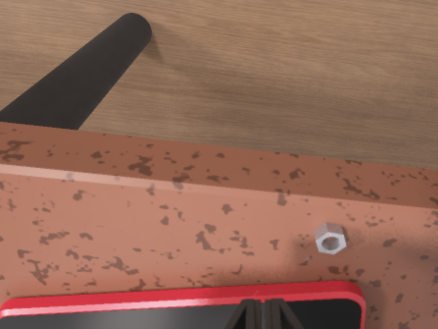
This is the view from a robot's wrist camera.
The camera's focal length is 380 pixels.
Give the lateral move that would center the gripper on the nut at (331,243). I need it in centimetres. Right by 2.5 cm
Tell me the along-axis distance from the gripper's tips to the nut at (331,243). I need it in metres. 0.036 m
